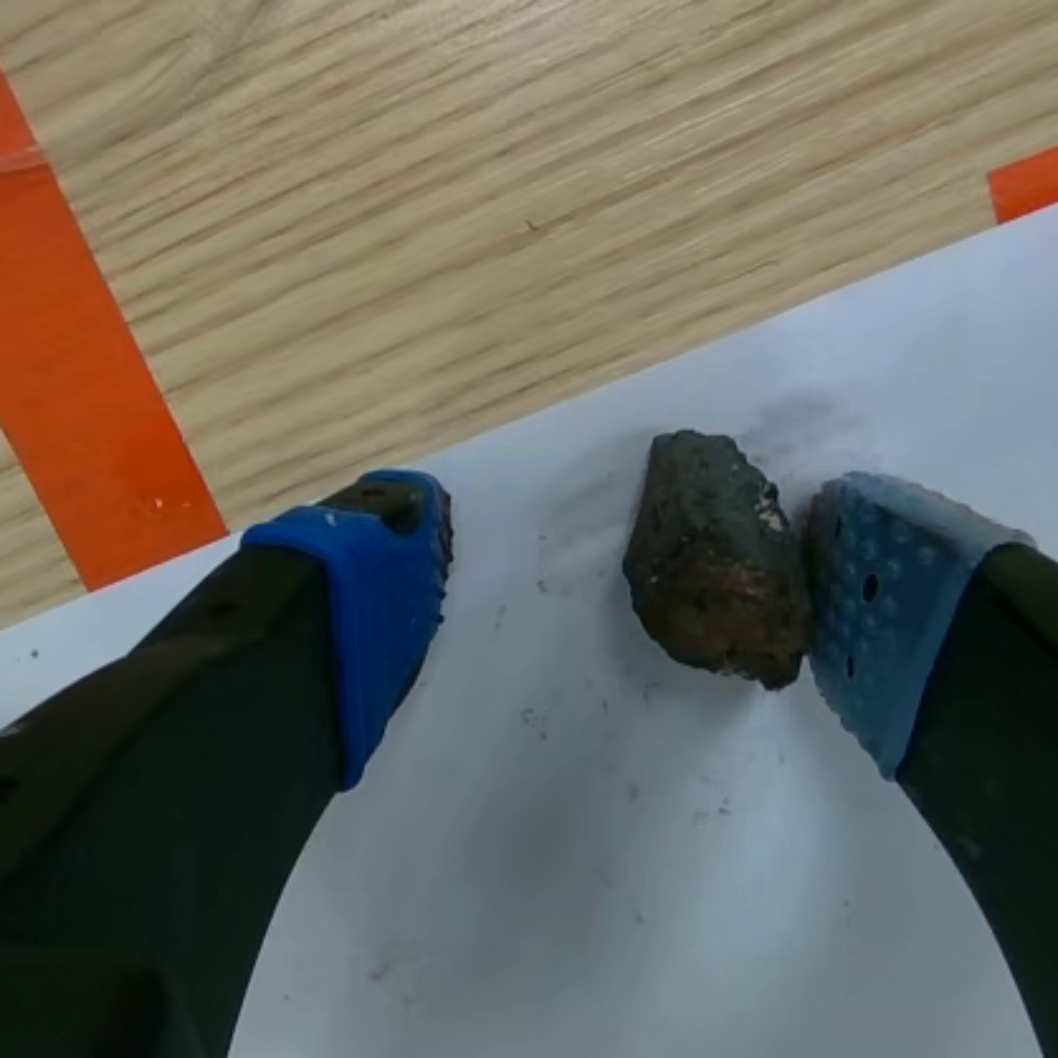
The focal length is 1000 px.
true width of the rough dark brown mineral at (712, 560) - 2.0 centimetres
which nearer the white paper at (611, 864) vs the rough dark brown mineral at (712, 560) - The rough dark brown mineral
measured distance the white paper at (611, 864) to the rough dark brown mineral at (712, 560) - 5.2 centimetres
